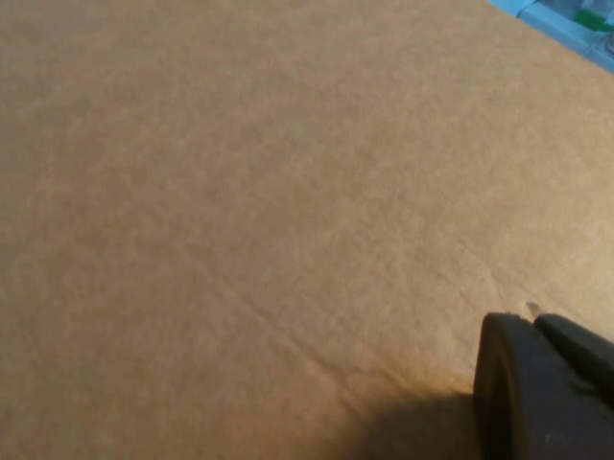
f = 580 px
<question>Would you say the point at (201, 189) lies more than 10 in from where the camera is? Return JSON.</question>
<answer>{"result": false}</answer>
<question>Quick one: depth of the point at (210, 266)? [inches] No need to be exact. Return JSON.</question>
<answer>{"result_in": 5}</answer>
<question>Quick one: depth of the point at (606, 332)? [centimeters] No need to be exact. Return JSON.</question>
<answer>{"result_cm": 16}</answer>
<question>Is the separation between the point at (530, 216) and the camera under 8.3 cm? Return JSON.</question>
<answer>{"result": false}</answer>
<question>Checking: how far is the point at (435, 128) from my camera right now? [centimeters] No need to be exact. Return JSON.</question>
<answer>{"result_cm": 20}</answer>
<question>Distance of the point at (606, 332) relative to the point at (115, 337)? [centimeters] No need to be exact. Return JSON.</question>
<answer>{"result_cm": 13}</answer>
